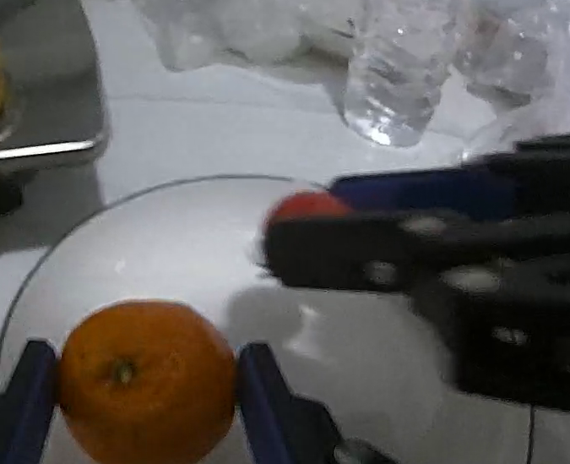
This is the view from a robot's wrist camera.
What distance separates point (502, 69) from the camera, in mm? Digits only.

418

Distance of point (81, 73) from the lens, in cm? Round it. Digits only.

19

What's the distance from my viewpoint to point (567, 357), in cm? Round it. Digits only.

6

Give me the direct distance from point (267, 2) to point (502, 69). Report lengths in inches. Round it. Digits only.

9

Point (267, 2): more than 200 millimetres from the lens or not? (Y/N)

Y

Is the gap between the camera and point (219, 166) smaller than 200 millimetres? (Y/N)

N

